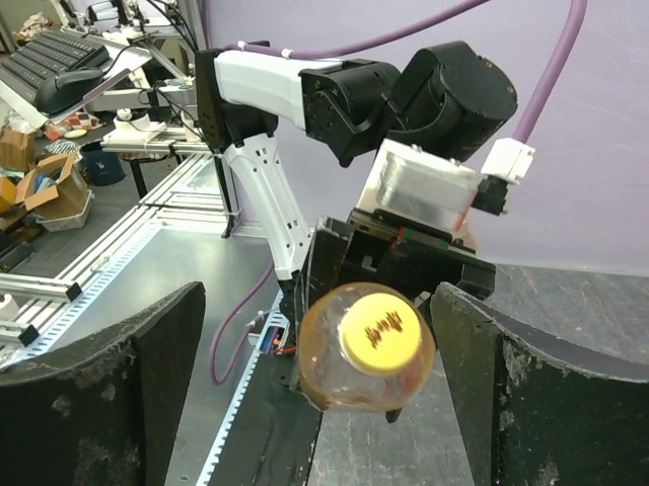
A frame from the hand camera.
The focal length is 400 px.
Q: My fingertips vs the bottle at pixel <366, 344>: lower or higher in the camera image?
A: In the camera image, the fingertips appear higher than the bottle at pixel <366, 344>.
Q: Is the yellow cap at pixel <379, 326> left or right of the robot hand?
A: The yellow cap at pixel <379, 326> is positioned to the gripper's right.
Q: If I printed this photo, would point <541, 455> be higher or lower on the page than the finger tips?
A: Point <541, 455> is lower in the photo.
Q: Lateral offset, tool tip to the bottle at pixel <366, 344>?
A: The left-right offset of the bottle at pixel <366, 344> with respect to the end effector is 0.7 in right.
